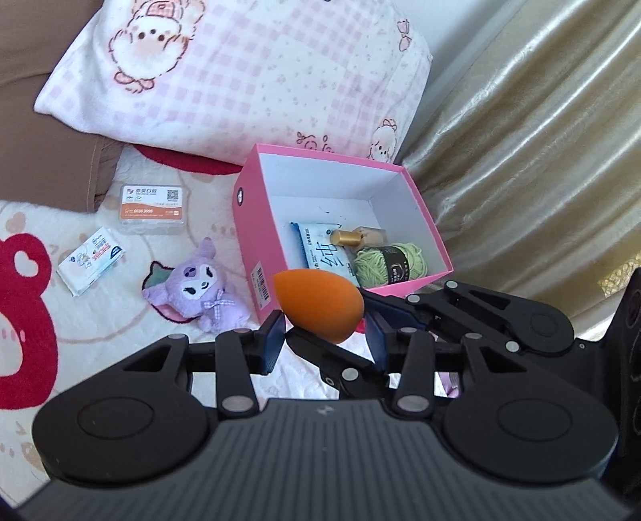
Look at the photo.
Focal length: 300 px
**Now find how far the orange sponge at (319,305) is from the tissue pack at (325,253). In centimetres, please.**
About 29.0 cm

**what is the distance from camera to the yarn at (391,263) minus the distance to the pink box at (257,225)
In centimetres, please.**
About 9.1 cm

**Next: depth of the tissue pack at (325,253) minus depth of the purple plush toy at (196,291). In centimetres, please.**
About 13.4 cm

